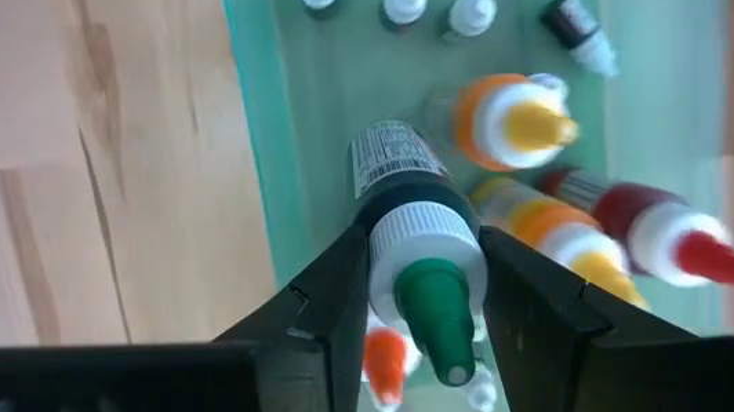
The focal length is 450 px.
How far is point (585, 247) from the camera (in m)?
0.148
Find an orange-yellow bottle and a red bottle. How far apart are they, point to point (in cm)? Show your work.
Orange-yellow bottle: at (516, 121), depth ≈ 13.7 cm
Red bottle: at (668, 236), depth ≈ 15.1 cm
Difference across the image ≈ 6.7 cm
Depth difference = 15.1 - 13.7 = 1.4 cm
Total distance = √(difference across the image² + depth difference²) = √(6.7² + 1.4²) = 6.8 cm
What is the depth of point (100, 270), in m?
0.232
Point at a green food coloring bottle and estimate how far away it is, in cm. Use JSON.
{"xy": [417, 250], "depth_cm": 9.5}
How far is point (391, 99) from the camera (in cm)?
23.2
